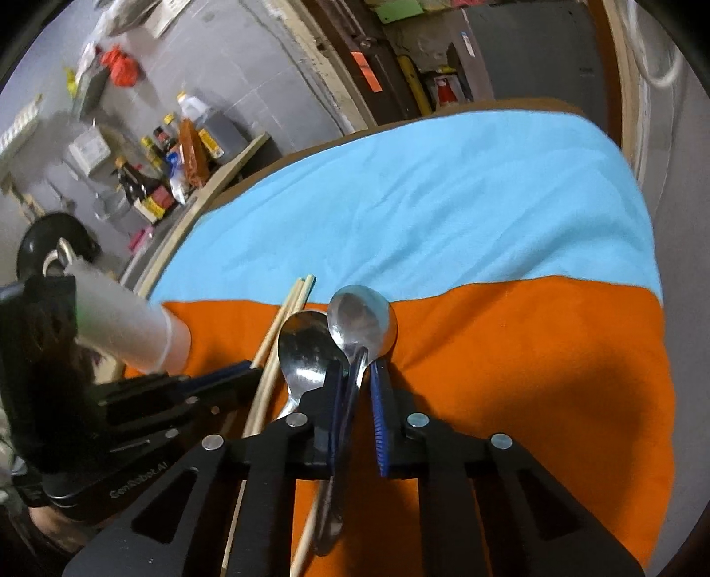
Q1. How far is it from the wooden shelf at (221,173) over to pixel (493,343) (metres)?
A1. 0.669 m

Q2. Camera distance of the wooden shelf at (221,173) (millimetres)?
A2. 557 mm

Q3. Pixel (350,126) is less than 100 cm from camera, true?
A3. yes

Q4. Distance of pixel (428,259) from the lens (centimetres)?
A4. 13.5 cm

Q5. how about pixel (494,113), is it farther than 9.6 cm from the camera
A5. yes

